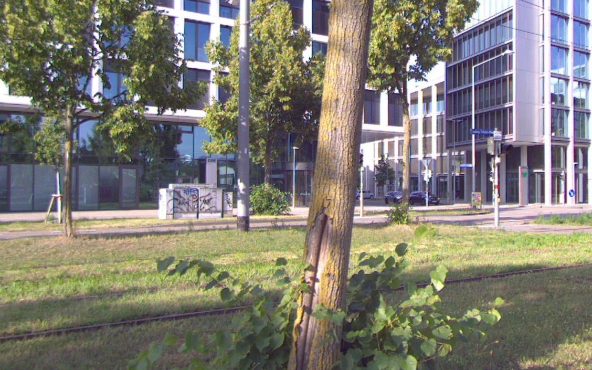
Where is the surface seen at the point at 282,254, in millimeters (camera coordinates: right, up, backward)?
(-263, -1287, -10090)

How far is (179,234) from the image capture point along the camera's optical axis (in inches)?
524

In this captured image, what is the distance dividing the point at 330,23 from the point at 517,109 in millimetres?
59044

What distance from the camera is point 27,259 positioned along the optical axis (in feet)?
31.6

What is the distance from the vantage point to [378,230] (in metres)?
14.5

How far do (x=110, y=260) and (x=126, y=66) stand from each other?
5.55m

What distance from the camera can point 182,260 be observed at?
9.24 m

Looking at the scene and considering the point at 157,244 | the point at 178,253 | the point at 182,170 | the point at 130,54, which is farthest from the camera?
the point at 182,170

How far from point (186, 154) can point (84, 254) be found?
2995cm

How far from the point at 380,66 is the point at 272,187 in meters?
11.8

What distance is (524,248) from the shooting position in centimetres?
1027

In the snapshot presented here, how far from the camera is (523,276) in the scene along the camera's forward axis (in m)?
7.63

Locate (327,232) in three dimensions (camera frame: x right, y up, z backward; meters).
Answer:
(0.17, -0.24, -2.73)

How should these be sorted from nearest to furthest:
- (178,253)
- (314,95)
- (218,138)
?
(314,95) → (178,253) → (218,138)

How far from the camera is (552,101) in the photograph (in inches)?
2279

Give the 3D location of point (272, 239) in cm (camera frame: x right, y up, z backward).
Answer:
(-57, -128, -1265)

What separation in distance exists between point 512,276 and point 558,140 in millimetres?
60572

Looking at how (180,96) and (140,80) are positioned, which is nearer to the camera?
(140,80)

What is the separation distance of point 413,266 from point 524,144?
193 ft

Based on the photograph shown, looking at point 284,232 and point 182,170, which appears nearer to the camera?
point 284,232

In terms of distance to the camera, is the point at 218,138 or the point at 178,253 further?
the point at 218,138

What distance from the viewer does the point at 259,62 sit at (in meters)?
24.6

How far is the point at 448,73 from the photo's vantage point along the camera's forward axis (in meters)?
69.8
